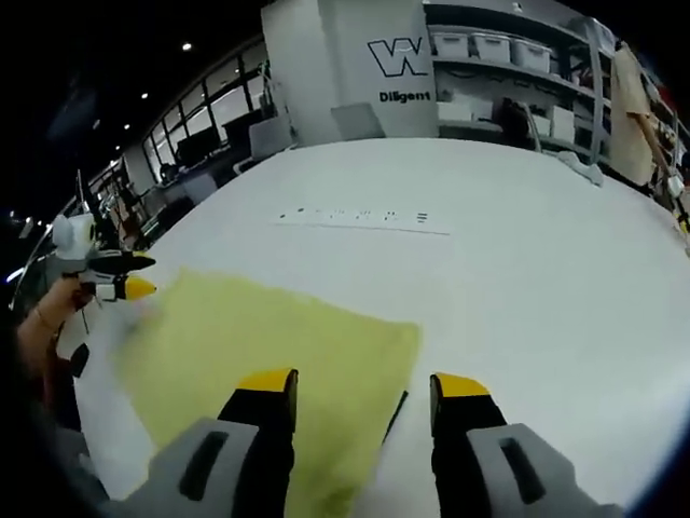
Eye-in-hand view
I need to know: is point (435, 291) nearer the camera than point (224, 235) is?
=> yes
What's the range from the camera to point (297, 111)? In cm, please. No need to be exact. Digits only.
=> 190
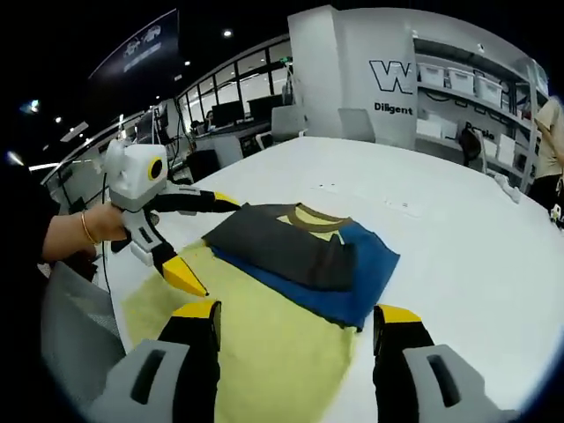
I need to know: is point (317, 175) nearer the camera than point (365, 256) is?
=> no
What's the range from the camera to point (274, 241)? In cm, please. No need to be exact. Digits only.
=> 33
